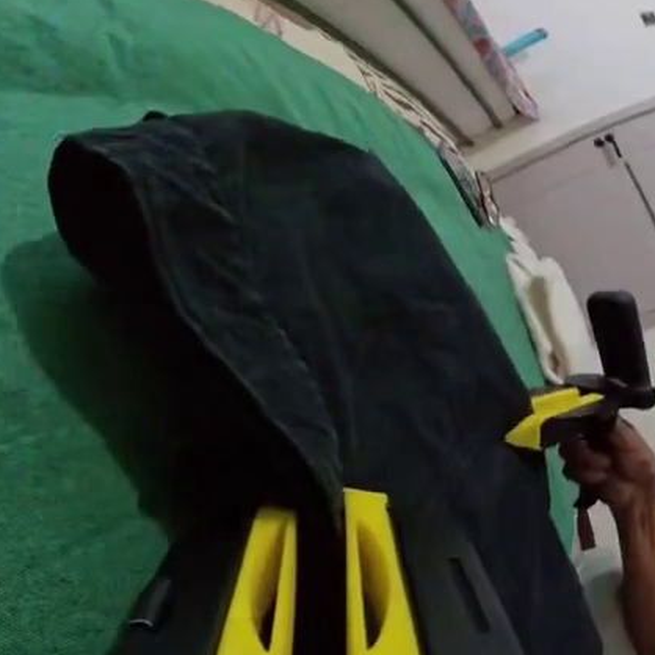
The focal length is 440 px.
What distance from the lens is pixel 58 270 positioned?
0.498 ft

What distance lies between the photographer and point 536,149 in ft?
7.57

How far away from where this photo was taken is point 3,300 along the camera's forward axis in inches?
5.15

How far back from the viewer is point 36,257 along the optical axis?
14.7cm

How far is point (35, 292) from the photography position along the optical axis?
141 mm

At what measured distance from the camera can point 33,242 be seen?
0.15m

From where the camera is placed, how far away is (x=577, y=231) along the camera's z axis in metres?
2.24

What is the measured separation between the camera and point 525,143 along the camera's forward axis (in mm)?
2331
